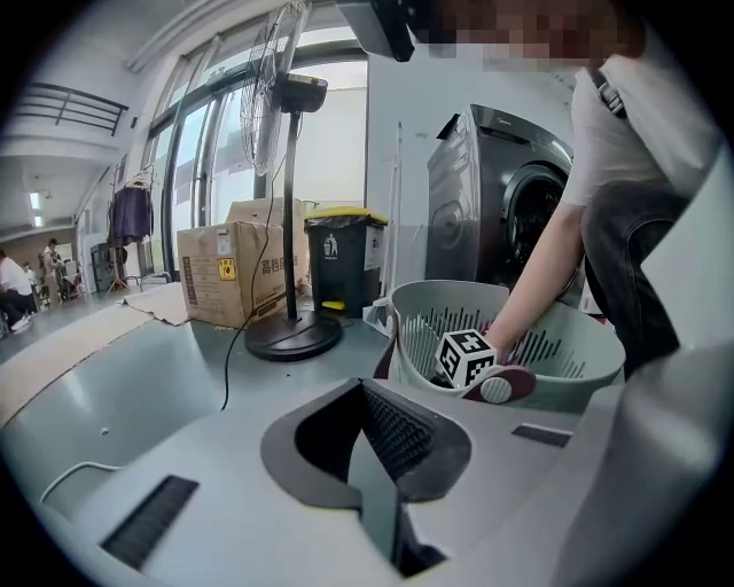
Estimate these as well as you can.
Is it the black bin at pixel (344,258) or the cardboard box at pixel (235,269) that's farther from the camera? the black bin
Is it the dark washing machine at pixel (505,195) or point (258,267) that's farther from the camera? point (258,267)
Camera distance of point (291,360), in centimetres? 53.6 centimetres
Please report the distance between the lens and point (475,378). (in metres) 0.226 metres
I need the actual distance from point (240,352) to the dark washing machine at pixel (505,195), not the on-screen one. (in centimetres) 99.5 centimetres
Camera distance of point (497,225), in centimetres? 39.1 centimetres
